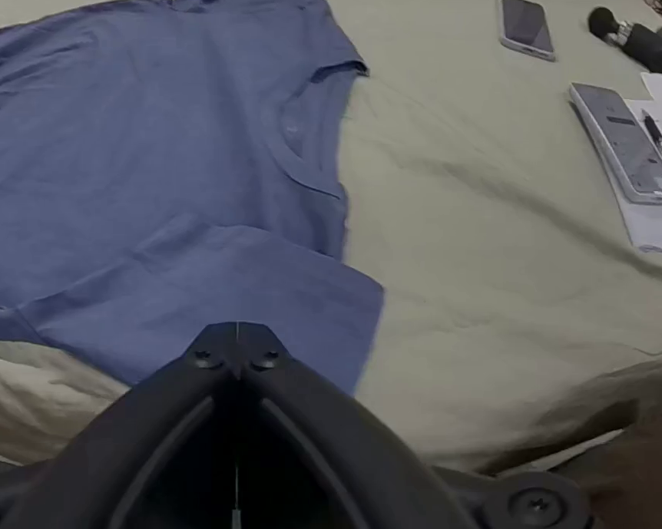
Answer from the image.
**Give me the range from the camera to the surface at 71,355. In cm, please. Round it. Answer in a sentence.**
The distance from the camera to the surface at 71,355 is 25 centimetres.

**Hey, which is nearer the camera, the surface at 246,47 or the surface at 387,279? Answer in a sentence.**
Comparing the surface at 246,47 and the surface at 387,279, the smaller distance from the camera belongs to the surface at 387,279.

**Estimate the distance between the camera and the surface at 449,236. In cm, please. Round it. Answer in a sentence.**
Measured from the camera, the surface at 449,236 is 32 centimetres away.

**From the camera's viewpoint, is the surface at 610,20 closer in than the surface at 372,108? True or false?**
False.

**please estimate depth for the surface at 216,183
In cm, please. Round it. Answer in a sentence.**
The camera sees the surface at 216,183 at a depth of 32 centimetres.

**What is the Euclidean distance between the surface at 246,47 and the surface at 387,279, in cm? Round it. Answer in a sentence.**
distance from the surface at 246,47 to the surface at 387,279 is roughly 29 centimetres

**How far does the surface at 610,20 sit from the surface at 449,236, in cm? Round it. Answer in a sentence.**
As the crow flies, the surface at 449,236 to the surface at 610,20 is 48 centimetres.

